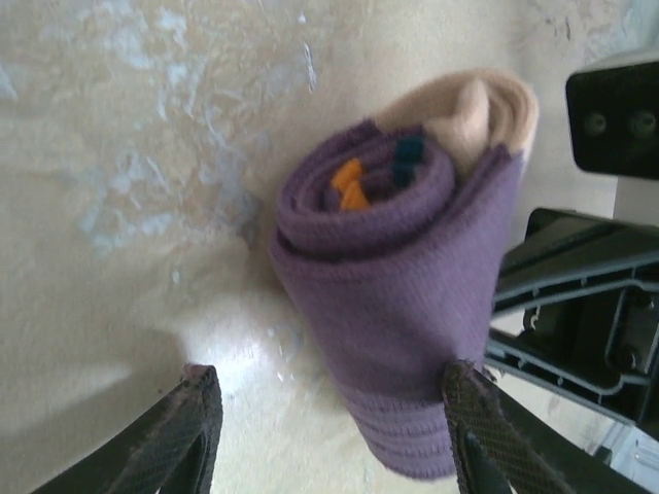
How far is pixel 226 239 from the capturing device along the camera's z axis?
0.333ft

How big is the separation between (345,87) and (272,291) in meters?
0.064

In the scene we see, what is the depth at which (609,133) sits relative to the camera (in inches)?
5.83

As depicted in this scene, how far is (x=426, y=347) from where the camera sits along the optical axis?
0.094 meters

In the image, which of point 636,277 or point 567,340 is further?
point 567,340

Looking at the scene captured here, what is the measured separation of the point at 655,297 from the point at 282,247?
118 mm

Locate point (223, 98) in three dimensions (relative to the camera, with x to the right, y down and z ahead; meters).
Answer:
(-0.024, -0.035, 0.095)

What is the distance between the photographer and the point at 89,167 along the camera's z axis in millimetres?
79

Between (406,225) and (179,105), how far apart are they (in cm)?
5.7

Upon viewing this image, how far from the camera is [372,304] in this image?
0.087 metres

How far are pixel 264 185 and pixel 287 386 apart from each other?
0.061 metres

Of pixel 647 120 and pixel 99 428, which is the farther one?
pixel 647 120

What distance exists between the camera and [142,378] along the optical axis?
0.093m

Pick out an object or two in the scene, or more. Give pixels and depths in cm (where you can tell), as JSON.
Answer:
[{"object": "beige sock", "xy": [485, 108]}, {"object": "purple sock", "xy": [402, 288], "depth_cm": 8.5}]

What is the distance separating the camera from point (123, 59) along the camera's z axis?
0.080 meters

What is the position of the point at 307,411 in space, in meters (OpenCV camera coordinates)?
(-0.006, 0.054, 0.130)

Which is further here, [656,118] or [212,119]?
[656,118]

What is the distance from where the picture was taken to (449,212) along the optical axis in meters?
0.091
